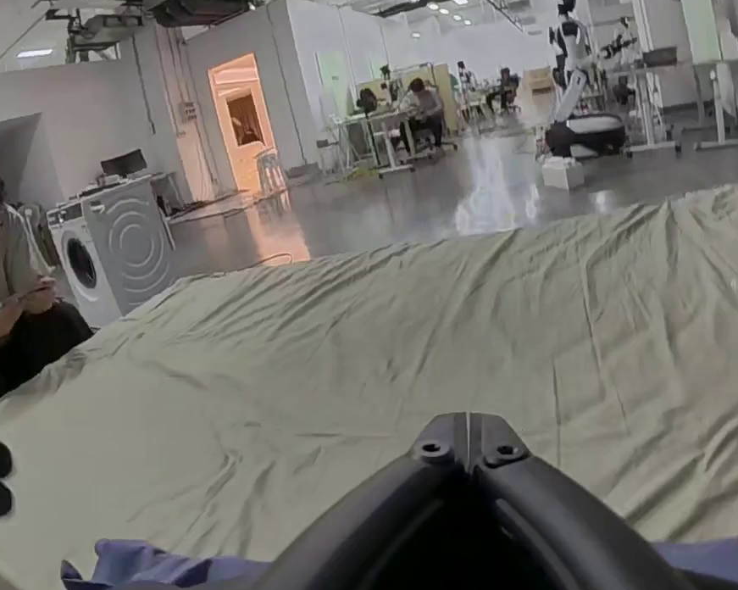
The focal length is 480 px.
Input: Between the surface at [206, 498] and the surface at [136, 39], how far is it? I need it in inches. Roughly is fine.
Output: 358 inches
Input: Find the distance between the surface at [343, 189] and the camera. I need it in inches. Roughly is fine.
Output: 232 inches
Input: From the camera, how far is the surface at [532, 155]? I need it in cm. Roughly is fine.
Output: 460 centimeters
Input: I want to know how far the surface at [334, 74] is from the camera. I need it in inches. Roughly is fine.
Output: 298 inches
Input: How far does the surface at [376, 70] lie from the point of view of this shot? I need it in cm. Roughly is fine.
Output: 753 centimeters
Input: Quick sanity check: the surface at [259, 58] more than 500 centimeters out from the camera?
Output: yes
